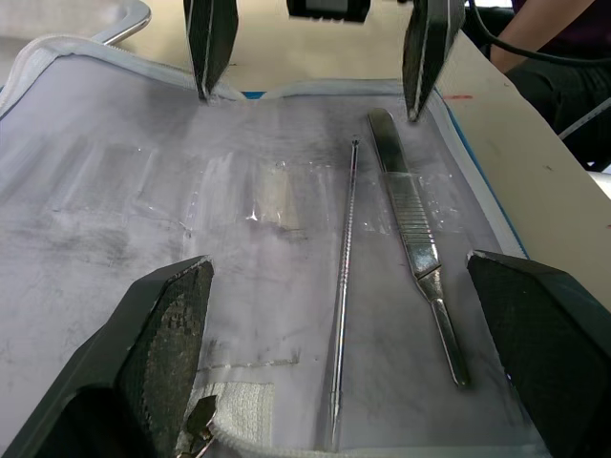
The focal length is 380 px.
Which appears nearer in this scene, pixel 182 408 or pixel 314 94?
pixel 182 408

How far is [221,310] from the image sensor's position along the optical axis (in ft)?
0.305

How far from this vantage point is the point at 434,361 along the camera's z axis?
0.276 feet

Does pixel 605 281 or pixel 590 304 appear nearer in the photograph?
pixel 590 304

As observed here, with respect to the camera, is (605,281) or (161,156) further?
(161,156)

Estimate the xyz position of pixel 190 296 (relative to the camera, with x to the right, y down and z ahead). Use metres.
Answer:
(-0.026, 0.015, 0.084)

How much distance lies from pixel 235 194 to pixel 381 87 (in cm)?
9.0

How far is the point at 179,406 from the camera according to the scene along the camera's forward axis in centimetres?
7.2

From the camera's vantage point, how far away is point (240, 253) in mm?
104

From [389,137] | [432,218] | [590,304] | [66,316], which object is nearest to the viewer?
[590,304]

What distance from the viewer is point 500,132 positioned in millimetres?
151

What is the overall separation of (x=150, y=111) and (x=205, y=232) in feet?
0.229

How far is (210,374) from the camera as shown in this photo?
83 mm

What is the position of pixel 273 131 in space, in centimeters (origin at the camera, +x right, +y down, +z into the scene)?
(-1.2, -3.6, 13.9)

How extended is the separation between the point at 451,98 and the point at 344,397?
5.69 inches

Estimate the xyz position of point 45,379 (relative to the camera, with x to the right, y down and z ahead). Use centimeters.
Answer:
(-5.4, 3.1, 7.7)

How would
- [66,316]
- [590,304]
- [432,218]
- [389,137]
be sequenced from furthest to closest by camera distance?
[389,137], [432,218], [66,316], [590,304]

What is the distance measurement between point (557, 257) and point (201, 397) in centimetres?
10.1

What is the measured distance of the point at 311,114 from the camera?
14.8cm

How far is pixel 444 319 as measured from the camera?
0.091 meters

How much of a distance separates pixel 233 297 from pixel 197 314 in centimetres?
1.2

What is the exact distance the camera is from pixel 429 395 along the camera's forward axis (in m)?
0.078

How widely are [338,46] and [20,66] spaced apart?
6.05 inches
